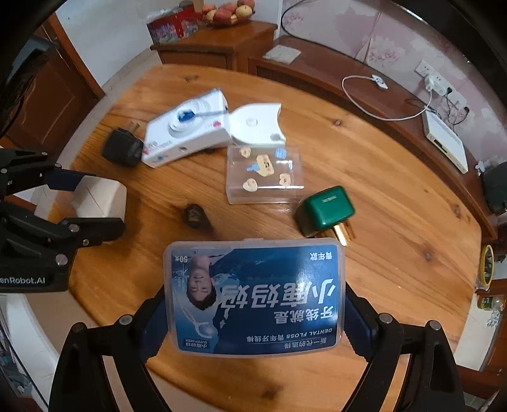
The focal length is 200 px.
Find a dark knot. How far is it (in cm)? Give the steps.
Pixel: (196, 215)
Opposite edges: (187, 225), (206, 214)
Apparent size = √((206 − 187)² + (225 − 214)²) = 22 px
Real size ≈ 1.9 cm
Distance = focal length × real size ÷ apparent size = 200 × 1.9 ÷ 22 = 17.3 cm
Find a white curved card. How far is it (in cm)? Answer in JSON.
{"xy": [256, 124], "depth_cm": 16.3}
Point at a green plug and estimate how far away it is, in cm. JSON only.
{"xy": [326, 209], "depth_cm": 12.7}
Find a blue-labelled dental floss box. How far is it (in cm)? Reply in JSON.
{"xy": [255, 298], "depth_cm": 8.0}
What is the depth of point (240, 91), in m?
0.20
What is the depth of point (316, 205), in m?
0.13
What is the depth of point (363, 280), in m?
0.15
